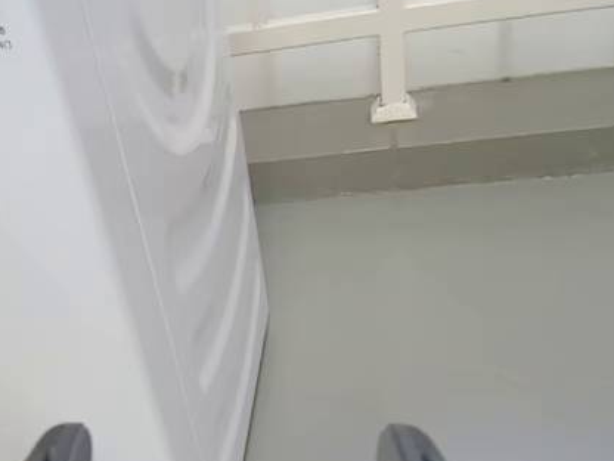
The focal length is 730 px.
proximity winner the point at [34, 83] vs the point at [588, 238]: The point at [34, 83]
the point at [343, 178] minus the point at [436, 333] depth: 28.1cm
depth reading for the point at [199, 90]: 58.1cm
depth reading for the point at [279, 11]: 110.9cm
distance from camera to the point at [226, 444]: 58.0cm
